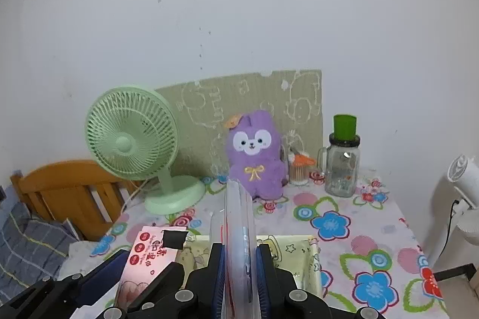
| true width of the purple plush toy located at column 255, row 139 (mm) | 122 |
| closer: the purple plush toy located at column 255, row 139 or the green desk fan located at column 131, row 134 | green desk fan |
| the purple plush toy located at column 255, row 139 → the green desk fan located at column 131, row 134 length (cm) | 27.5 |
